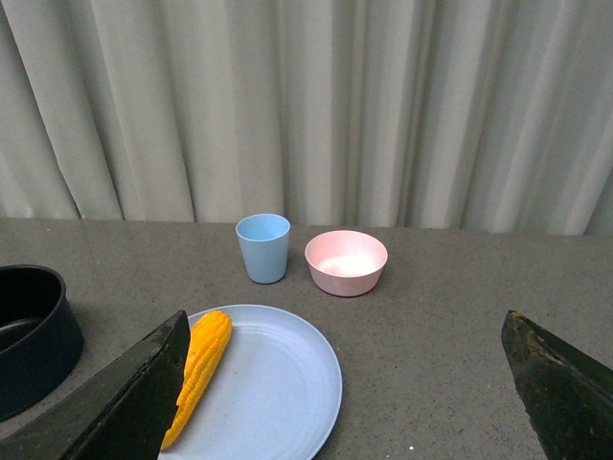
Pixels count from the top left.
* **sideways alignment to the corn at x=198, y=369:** Left 11.7 centimeters.
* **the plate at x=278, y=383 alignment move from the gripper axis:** Left 4.0 centimeters, down 27.5 centimeters.
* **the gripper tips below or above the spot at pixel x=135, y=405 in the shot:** Above.
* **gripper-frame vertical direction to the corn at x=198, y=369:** Down.
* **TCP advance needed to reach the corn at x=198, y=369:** 18.6 centimeters.
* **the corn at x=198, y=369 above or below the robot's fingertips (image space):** Below.
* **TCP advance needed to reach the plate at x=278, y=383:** 19.9 centimeters.
